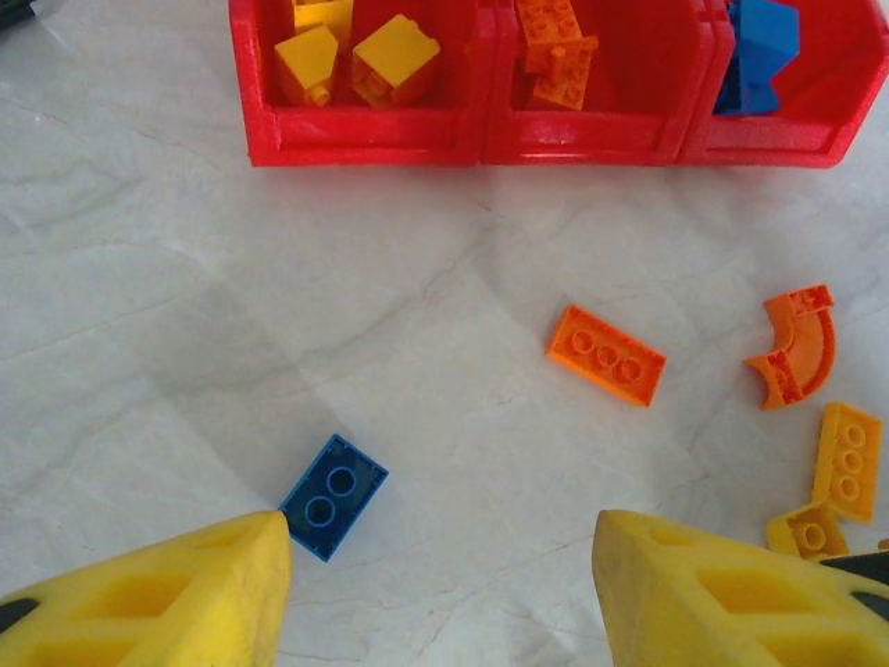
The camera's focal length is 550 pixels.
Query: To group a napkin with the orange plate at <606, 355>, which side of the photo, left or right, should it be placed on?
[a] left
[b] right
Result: b
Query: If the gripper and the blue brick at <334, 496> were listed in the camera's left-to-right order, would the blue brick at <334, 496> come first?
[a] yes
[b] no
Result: a
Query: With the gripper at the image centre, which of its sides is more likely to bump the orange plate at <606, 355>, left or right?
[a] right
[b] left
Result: a
